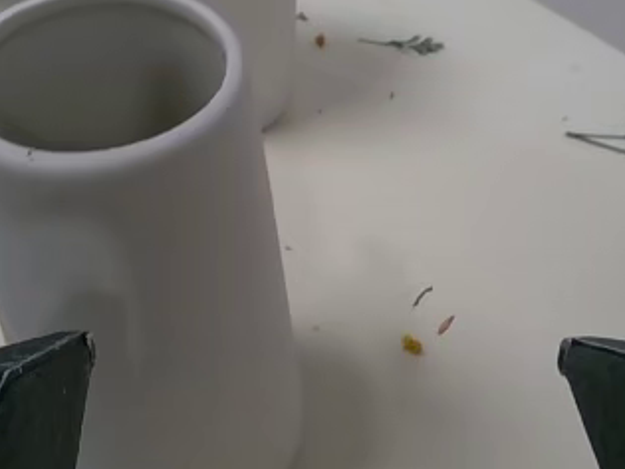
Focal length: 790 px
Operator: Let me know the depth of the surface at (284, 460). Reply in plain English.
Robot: The distance from the camera to the surface at (284, 460) is 8.7 in.
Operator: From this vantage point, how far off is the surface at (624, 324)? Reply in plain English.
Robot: Measured from the camera, the surface at (624, 324) is 11.2 in away.
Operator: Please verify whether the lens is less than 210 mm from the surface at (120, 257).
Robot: yes
